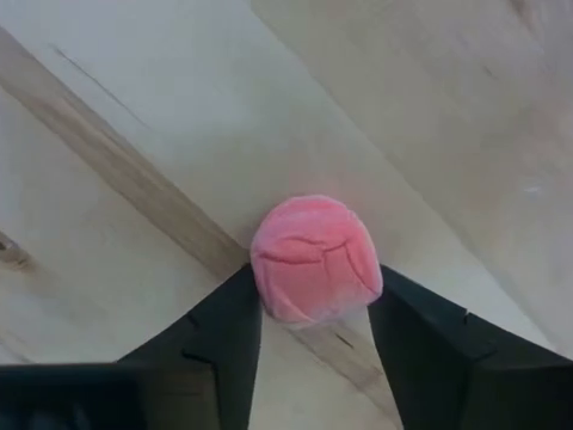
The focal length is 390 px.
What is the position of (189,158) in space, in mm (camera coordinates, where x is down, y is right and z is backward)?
(-15, -25, -102)

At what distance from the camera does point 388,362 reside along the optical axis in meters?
0.092

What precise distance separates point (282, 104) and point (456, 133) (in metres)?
0.046

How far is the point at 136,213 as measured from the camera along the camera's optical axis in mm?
107

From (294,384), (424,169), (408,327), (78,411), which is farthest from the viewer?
(294,384)

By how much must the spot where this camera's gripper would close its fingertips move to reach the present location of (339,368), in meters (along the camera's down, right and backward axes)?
(0.030, 0.006, -0.014)

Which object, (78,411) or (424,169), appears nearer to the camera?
(78,411)

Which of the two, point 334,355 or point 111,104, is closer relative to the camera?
point 111,104

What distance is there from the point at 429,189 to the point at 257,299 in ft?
0.180

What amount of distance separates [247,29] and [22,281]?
9.6cm

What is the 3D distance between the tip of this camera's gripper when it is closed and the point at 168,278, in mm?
45

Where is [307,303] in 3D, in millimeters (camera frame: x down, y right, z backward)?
(20, 5, -86)

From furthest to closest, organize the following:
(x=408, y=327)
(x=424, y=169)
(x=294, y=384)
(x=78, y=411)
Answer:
(x=294, y=384) > (x=424, y=169) > (x=408, y=327) > (x=78, y=411)

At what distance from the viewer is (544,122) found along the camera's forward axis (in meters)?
0.100

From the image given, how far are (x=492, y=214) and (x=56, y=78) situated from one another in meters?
0.120

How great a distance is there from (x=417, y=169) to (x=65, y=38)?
94 mm

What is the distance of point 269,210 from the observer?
4.20 inches

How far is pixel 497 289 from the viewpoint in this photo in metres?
0.115

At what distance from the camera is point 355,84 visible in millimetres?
96

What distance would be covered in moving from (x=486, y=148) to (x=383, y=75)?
0.111 feet

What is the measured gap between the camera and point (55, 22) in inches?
3.61

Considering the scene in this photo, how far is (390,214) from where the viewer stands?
0.352 feet

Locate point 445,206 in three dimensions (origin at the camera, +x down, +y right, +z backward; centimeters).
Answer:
(-0.2, 4.4, -10.7)

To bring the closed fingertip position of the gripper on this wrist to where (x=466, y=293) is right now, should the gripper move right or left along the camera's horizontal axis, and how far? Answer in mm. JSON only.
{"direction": "right", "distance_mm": 43}

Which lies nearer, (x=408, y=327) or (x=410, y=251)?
(x=408, y=327)

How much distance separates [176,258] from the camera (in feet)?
0.365

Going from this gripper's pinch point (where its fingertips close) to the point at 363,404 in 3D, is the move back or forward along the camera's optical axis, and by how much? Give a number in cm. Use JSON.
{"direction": "forward", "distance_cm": 1.9}
